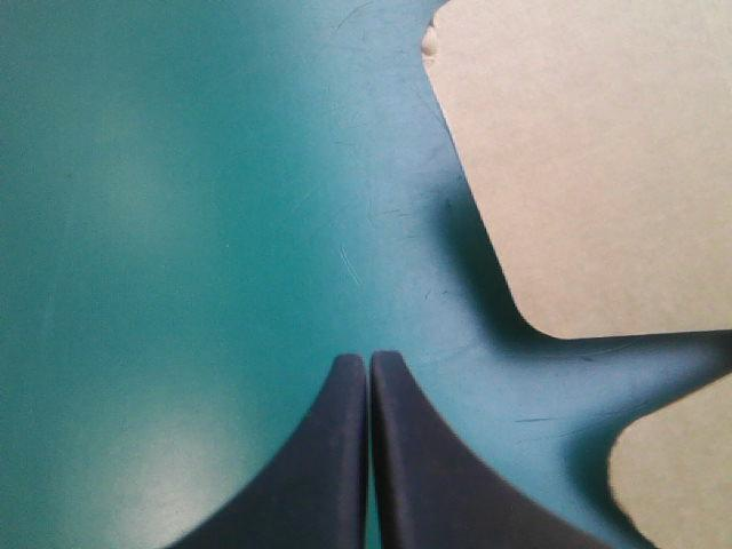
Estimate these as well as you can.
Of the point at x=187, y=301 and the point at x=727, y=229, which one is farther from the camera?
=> The point at x=187, y=301.
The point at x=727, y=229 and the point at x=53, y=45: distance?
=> 331 mm.
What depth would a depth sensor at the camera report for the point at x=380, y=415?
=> 92 mm.
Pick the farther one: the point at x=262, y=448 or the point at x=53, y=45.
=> The point at x=53, y=45.
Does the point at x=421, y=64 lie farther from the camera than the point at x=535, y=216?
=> Yes.
